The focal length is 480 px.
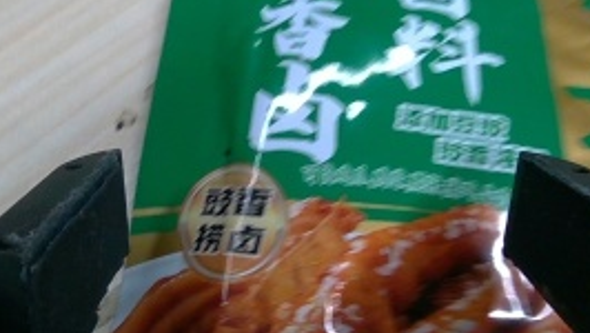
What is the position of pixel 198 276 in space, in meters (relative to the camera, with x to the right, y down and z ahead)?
(-0.023, 0.026, 0.113)

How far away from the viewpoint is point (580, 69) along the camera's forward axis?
143mm

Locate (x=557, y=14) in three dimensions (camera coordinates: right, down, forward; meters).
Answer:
(0.081, -0.047, 0.149)

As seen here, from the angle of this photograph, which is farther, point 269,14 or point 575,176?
point 269,14

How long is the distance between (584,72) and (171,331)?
0.134 m

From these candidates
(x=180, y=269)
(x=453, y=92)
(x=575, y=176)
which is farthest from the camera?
(x=453, y=92)

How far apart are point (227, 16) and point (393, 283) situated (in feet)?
0.280

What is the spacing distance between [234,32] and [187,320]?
0.077 m

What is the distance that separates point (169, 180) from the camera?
0.121 metres

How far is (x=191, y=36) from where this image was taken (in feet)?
0.444

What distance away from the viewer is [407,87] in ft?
0.438

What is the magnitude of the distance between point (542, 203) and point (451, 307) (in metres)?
0.038

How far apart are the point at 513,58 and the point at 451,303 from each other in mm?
74

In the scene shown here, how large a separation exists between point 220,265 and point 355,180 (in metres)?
0.039

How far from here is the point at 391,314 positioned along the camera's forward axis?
11.3 cm

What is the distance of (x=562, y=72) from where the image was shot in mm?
142

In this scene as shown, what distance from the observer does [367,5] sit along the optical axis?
141mm

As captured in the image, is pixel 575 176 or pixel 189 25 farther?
pixel 189 25

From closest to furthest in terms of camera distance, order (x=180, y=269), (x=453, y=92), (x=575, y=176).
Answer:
1. (x=575, y=176)
2. (x=180, y=269)
3. (x=453, y=92)

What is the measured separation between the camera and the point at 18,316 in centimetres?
6.2

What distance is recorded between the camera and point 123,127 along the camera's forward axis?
0.418 ft

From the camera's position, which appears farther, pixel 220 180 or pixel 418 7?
pixel 418 7

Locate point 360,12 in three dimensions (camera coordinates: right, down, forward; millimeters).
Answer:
(19, -45, 140)
